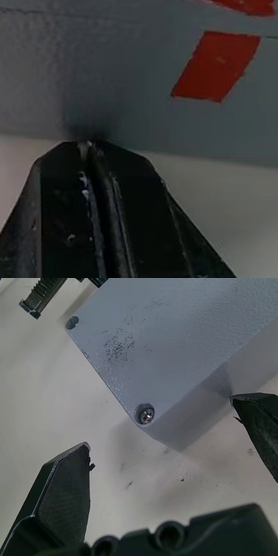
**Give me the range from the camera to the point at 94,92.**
7.8 cm.

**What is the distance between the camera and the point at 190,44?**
6.6 cm.

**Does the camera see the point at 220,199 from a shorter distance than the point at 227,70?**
No.

